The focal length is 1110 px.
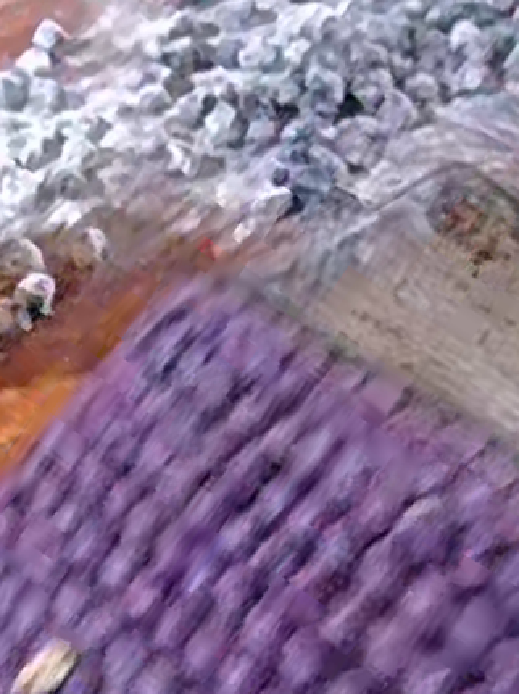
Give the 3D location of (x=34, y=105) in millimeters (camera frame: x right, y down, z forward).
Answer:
(-204, -217, 1017)

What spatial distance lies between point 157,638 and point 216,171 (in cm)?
51.7

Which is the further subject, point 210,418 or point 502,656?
point 210,418

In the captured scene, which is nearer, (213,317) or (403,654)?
(403,654)

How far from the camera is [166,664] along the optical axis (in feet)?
1.664

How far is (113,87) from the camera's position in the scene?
102.8 cm

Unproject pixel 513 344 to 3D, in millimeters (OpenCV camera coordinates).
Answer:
(180, -1, 803)

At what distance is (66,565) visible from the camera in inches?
22.60

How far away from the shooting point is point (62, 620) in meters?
0.547

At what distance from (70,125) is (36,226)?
124 millimetres

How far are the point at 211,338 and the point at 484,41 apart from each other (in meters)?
0.548

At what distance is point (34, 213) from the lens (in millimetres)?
931

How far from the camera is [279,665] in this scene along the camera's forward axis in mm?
480

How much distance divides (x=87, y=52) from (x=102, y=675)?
70.4cm

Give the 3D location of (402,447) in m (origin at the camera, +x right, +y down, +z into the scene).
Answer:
(0.066, 0.047, 0.515)

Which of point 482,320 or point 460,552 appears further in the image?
point 482,320

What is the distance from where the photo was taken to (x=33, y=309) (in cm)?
85.7

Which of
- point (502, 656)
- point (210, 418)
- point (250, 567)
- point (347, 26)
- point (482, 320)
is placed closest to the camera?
point (502, 656)

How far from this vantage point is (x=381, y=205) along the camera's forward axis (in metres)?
0.897

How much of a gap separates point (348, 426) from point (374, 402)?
0.057ft

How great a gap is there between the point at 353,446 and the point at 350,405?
0.079 ft

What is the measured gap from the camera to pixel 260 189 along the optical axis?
0.932m

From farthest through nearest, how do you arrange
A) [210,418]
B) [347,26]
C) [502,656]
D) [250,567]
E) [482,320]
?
[347,26] > [482,320] > [210,418] > [250,567] > [502,656]
